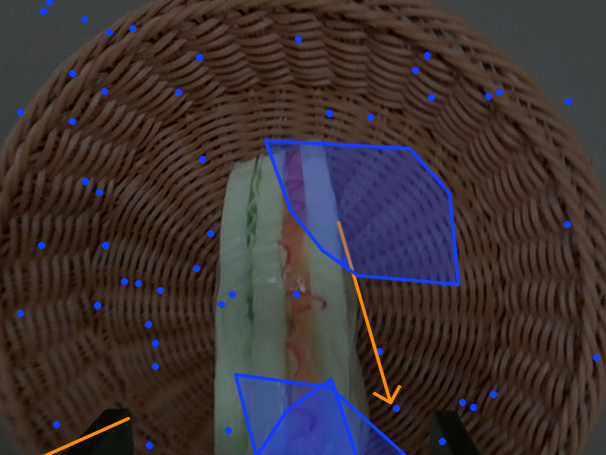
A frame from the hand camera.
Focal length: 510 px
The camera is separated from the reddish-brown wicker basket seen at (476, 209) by 10.1 in.
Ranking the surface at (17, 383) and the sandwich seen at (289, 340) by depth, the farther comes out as the surface at (17, 383).
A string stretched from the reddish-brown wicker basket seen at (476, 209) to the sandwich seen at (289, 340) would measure 5.2 in.
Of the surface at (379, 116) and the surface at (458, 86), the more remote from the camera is the surface at (379, 116).
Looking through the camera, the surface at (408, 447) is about 10.4 in away.
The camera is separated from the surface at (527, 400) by 9.1 in.
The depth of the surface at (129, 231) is 10.8 in.
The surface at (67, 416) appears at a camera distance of 10.3 in.
